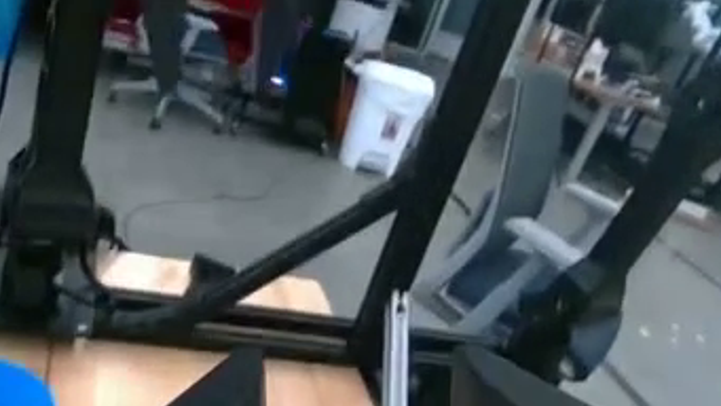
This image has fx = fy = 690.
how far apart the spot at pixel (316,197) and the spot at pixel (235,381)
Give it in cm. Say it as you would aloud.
three hundred forty-four centimetres
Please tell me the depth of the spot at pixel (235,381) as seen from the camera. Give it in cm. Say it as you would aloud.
nine centimetres
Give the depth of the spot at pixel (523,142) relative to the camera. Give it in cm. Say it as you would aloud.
one hundred ninety centimetres
